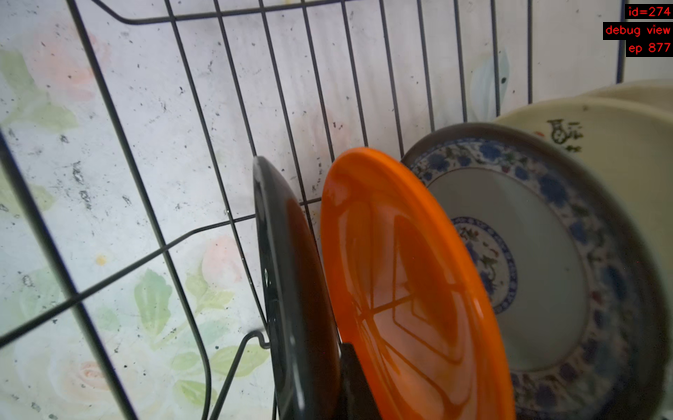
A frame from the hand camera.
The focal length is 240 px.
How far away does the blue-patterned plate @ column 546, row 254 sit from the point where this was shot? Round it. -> 4 in
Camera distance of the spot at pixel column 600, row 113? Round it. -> 4 in
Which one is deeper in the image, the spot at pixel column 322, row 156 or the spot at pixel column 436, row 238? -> The spot at pixel column 322, row 156
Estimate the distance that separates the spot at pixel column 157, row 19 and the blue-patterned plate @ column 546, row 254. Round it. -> 10 in
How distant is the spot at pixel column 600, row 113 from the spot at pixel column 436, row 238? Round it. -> 4 in
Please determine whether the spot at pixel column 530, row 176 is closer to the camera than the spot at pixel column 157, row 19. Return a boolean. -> True
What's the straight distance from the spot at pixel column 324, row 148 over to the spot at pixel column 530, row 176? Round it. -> 5 in
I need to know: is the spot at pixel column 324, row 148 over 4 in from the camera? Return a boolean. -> True
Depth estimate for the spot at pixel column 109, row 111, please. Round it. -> 6 in
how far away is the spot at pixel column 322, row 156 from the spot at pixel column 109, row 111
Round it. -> 6 in
